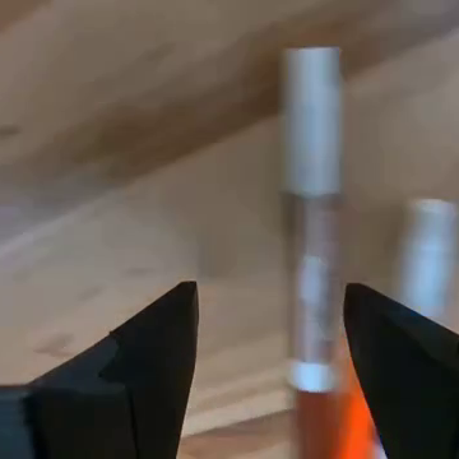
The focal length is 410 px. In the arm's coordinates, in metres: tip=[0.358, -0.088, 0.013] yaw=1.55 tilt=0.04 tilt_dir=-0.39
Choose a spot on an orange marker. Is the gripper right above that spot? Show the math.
Orange marker: at (314, 273)
Where the gripper would land: (276, 288)
Error right in the picture ~ 0.010 m
Error up in the picture ~ 0.005 m
Picture right, in the arm's axes = (cos(yaw), sin(yaw)) = (cos(1.55), sin(1.55)) = (0.021, 1.000)
Picture up, in the arm's axes = (-sin(yaw), cos(yaw)) = (-1.000, 0.021)
Move = error right * picture right + error up * picture up = 0.010 * (0.021, 1.000) + 0.005 * (-1.000, 0.021) = (-0.005, 0.010) m
Goal = tip + move = (0.358, -0.088) + (-0.005, 0.010) = (0.353, -0.078) m
Length of the move = sqrt((-0.005)**2 + 0.010**2) = 0.011 m
Lined up (within 0.02 m)? 0.011 < 0.02, so yes
